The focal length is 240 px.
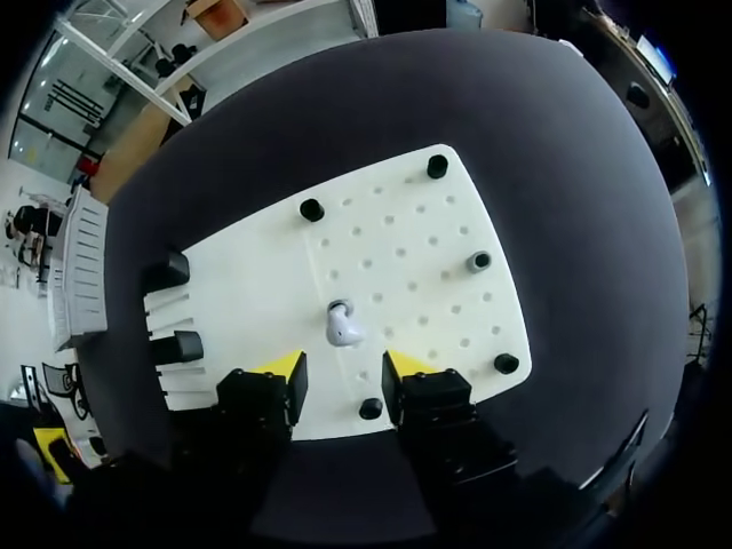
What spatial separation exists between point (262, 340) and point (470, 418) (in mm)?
127

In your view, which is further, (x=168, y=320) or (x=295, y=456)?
(x=168, y=320)

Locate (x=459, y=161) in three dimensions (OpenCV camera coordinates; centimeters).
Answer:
(7.0, -6.8, 13.6)

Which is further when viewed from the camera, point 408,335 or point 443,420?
point 408,335

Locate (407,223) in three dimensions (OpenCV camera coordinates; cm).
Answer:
(3.3, -2.5, 13.7)

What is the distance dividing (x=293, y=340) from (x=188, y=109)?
1.758 meters

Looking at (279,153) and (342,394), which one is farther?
(279,153)

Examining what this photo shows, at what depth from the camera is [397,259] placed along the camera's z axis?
0.135 m

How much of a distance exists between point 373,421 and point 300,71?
0.308 metres

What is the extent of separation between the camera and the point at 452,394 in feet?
0.222

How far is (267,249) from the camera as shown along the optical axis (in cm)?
15.2

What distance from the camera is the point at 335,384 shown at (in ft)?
0.429

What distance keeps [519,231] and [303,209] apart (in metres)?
0.136

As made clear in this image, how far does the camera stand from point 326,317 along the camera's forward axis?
13.8 cm

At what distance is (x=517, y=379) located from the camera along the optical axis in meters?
0.110

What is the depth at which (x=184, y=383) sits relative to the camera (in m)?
0.153

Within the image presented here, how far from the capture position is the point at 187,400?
0.497 ft
